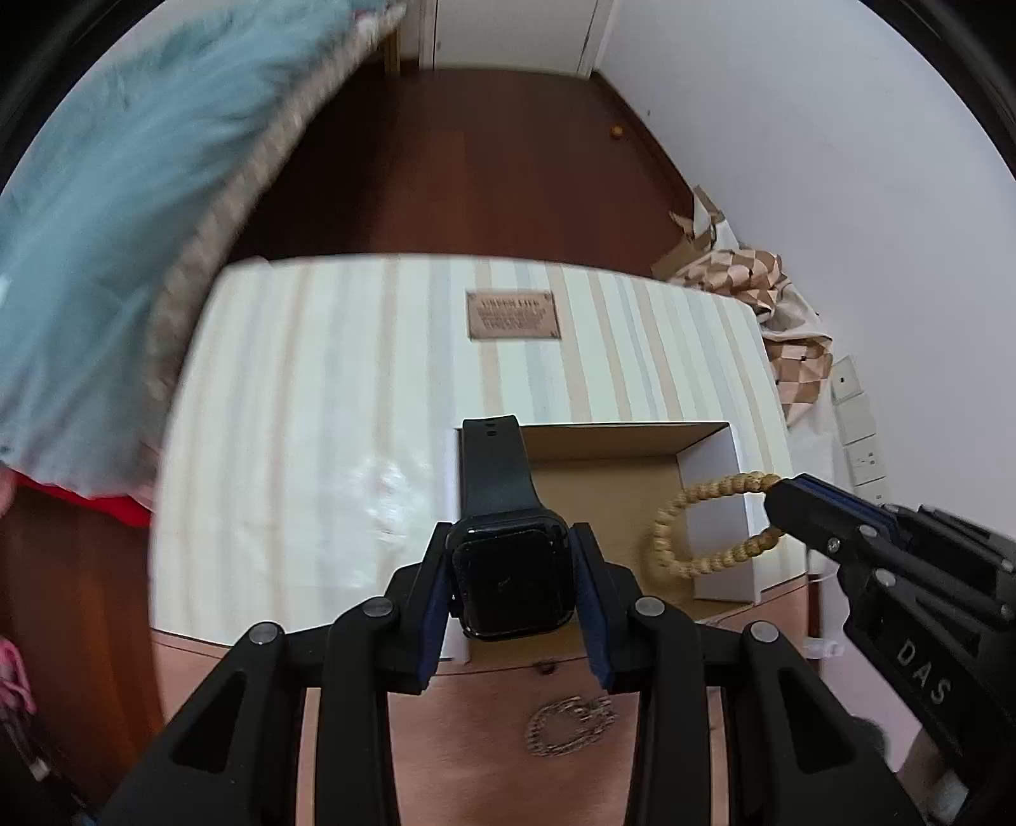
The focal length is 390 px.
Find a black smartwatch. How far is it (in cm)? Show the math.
Position in the image: (509, 551)
Edge pixels: (449, 533), (563, 521)
Apparent size = √((563 − 449)² + (533 − 521)²) = 115 px
Physical size ≈ 3.0 cm
Distance = focal length × physical size / apparent size = 390 × 3.0 / 115 = 10.2 cm
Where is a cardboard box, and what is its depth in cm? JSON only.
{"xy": [608, 477], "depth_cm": 27.2}
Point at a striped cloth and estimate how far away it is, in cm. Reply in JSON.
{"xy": [329, 377], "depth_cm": 27.2}
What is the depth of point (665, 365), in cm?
31.6
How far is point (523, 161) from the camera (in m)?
1.070
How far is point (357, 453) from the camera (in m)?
0.257
